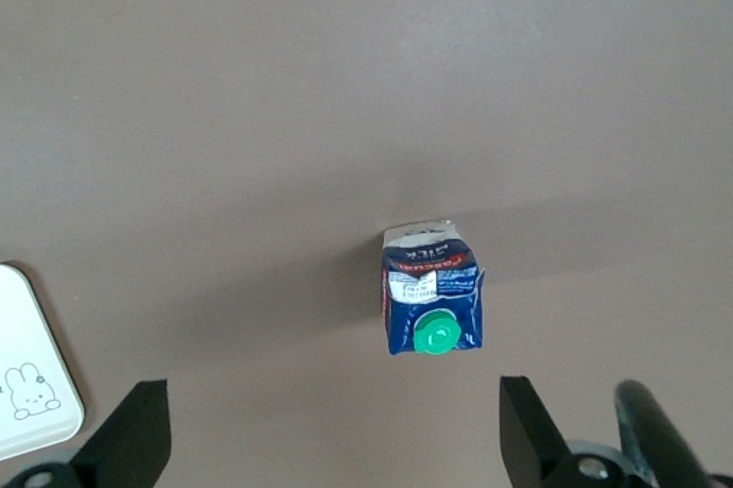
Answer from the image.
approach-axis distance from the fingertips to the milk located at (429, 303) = 228 mm
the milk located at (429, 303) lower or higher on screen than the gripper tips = higher
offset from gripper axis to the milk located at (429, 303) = 54 mm right / 52 mm down
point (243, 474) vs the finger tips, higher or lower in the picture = lower
